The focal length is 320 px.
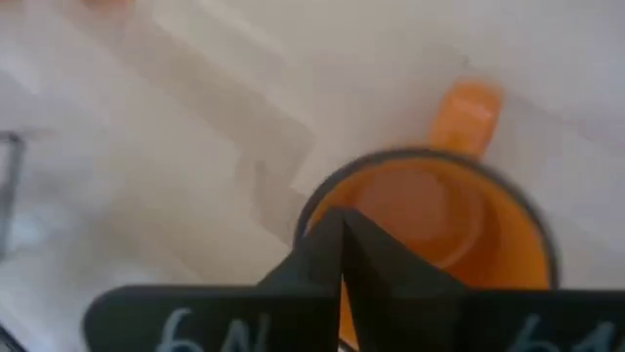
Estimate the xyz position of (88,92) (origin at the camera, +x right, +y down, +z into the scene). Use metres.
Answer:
(-0.234, -0.086, 0.327)

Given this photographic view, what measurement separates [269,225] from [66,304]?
0.348 metres

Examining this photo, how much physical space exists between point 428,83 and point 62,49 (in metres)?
0.366

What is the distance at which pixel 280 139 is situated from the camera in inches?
10.19

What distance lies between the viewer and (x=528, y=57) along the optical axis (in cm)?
19.0

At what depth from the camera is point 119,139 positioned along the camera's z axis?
32.5cm

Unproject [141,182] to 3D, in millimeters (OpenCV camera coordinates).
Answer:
(-177, 8, 326)

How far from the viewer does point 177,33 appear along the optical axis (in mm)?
274

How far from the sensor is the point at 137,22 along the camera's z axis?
28.7 cm

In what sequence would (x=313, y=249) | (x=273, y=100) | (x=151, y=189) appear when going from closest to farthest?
(x=313, y=249)
(x=273, y=100)
(x=151, y=189)

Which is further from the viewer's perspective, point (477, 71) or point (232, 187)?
point (232, 187)

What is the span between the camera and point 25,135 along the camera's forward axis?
0.379m

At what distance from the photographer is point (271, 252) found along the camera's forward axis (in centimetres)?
28.5

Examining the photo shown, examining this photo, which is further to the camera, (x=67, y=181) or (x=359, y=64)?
(x=67, y=181)

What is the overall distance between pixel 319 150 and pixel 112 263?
0.296 metres

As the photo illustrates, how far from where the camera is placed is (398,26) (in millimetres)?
211

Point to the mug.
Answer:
[459,220]

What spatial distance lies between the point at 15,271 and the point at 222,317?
0.598 m
